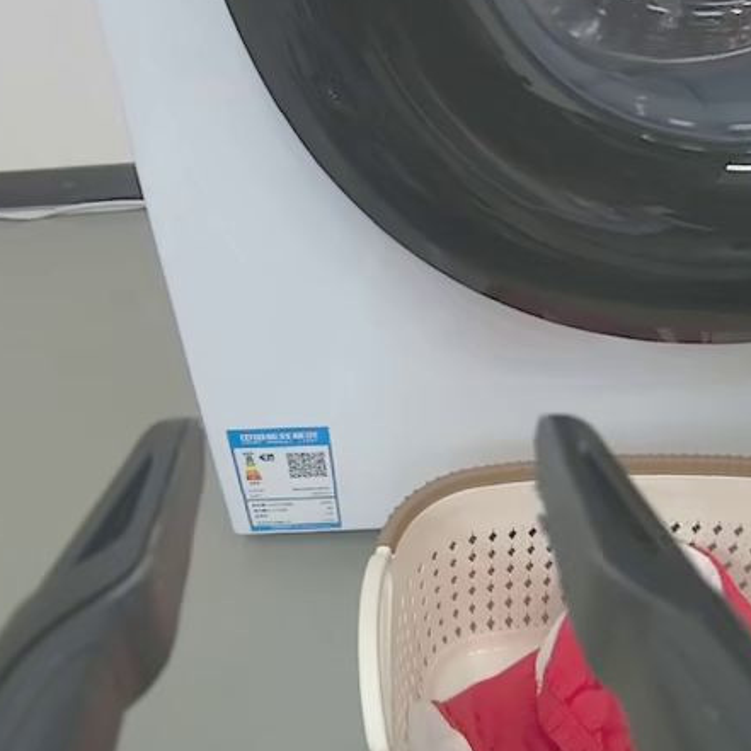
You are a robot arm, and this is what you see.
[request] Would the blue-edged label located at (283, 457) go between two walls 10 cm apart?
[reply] yep
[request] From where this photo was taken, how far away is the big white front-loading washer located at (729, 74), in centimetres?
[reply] 40.6 cm
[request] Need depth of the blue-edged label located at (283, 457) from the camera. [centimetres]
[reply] 56.5 cm
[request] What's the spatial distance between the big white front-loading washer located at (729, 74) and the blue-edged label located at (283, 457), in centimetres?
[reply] 35.2 cm
